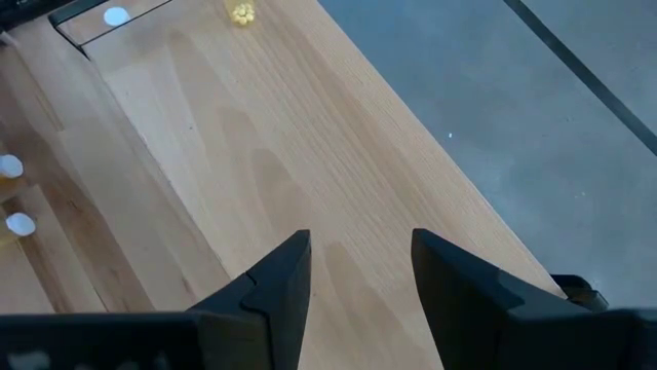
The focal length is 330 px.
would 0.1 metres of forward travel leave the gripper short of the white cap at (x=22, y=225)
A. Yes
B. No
A
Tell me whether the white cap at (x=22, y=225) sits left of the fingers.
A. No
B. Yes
B
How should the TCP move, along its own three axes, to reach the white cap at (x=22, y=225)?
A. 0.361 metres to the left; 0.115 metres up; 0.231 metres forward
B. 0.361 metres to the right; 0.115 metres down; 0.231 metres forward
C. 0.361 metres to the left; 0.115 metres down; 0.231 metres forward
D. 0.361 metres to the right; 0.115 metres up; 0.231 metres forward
C
